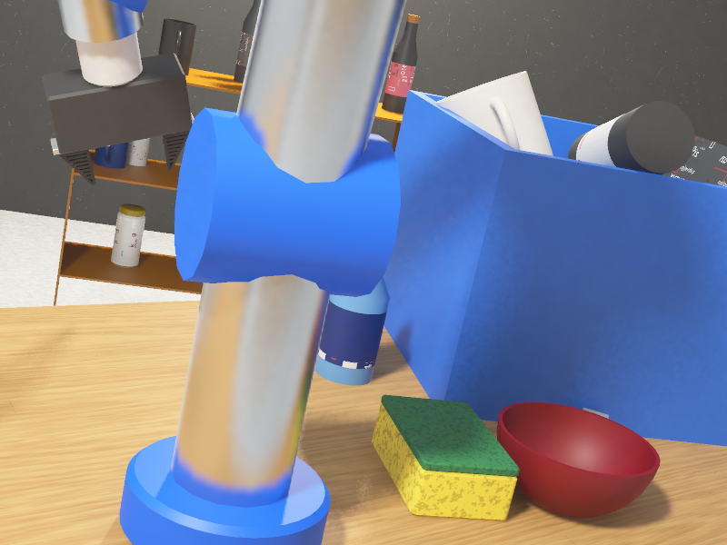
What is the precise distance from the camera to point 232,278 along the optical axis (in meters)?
0.555

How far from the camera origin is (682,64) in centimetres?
405.4

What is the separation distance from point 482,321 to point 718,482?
8.95 inches

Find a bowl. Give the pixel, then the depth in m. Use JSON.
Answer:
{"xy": [579, 450], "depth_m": 0.807}

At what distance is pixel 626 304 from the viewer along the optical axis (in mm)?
877

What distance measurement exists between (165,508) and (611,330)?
43.8 centimetres

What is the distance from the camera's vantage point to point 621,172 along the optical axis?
0.839m

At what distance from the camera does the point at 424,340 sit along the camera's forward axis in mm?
936

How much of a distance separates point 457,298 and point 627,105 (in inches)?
132.89

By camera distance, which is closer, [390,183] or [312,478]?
[390,183]

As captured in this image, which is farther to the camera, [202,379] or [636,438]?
[636,438]

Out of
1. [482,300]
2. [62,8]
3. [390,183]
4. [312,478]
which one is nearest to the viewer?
[390,183]

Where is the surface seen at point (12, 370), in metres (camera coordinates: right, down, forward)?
(-0.255, 0.071, 0.786)

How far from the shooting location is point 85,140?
98.8cm

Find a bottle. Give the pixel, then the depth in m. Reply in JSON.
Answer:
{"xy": [353, 336], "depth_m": 0.882}

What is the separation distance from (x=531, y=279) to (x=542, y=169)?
3.47 inches

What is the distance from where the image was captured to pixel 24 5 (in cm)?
349.7

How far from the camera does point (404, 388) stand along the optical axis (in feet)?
2.998

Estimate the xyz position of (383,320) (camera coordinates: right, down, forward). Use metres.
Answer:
(0.016, 0.039, 0.893)
